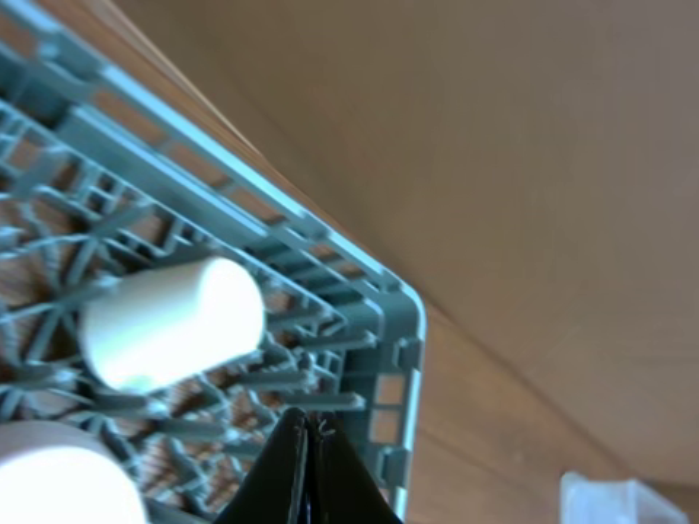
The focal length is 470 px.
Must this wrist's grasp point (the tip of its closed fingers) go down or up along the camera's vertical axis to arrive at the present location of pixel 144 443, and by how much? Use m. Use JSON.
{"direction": "down", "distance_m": 0.092}

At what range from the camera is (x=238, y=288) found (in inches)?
10.85

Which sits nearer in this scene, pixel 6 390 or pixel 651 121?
pixel 6 390

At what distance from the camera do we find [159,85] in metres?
0.406

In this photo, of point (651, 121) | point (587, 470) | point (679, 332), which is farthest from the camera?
point (587, 470)

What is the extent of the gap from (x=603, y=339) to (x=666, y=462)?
578 millimetres

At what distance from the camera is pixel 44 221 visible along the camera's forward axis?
0.982ft

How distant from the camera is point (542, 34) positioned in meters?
0.319

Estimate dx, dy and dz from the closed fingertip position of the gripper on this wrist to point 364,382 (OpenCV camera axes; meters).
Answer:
(0.022, 0.078, 0.349)

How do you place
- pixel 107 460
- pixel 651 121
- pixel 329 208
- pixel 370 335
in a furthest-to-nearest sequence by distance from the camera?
pixel 329 208 → pixel 370 335 → pixel 651 121 → pixel 107 460

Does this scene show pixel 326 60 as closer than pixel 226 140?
Yes

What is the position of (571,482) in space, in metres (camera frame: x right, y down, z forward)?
(0.377, 0.377, 0.835)

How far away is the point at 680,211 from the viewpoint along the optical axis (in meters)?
0.414

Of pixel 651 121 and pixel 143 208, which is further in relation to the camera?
pixel 651 121

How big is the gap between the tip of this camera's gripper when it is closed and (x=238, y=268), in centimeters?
19.4

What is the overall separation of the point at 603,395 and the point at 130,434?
2.407 feet

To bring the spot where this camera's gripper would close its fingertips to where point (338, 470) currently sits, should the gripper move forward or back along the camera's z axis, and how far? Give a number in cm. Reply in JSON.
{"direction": "back", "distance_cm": 2.7}

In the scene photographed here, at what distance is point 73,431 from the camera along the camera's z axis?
0.789 ft

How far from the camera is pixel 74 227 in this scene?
0.314m

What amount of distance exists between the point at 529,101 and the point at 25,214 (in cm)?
36.0

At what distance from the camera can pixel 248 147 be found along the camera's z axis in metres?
0.469

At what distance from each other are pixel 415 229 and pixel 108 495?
15.25 inches

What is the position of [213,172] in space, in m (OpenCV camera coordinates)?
(-0.096, -0.063, 0.325)

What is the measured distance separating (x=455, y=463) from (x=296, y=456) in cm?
60.2

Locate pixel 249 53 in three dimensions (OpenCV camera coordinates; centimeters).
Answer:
(-8.3, -17.3, 38.6)

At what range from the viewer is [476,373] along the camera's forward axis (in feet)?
2.285

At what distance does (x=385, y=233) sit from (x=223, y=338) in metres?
0.310
